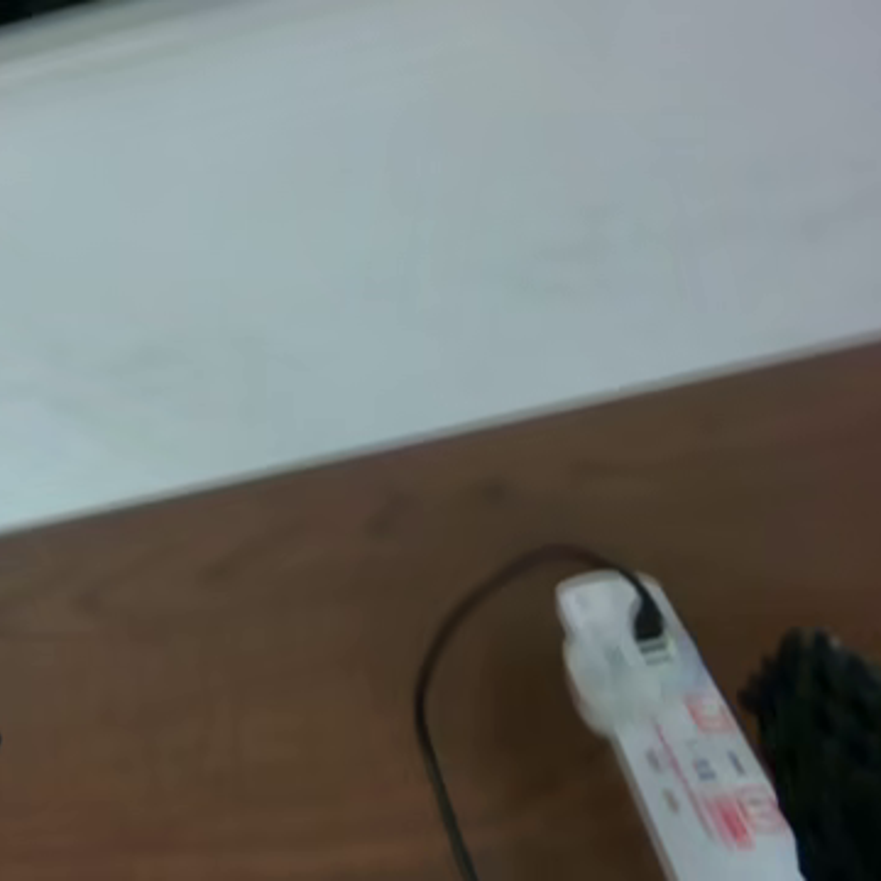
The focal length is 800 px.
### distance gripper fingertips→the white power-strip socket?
about 380 millimetres

